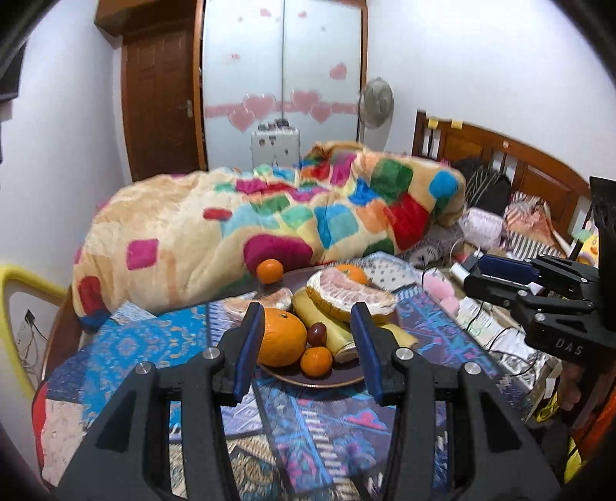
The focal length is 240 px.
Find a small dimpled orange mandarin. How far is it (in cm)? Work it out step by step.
Pixel: (270, 270)
Opposite edges: (256, 274), (283, 268)
Apparent size = √((283 - 256)² + (274 - 268)²) = 28 px
True size ≈ 4.0 cm
Depth = focal length × true size / apparent size = 240 × 4.0 / 28 = 34.3 cm
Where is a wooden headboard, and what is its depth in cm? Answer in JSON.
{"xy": [452, 141], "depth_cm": 118.9}
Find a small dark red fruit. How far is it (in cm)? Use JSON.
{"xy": [317, 333], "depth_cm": 22.8}
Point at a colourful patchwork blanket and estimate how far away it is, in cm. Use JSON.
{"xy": [172, 242], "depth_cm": 49.5}
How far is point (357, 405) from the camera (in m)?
0.198
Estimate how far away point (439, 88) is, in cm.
114.1
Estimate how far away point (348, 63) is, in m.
1.676
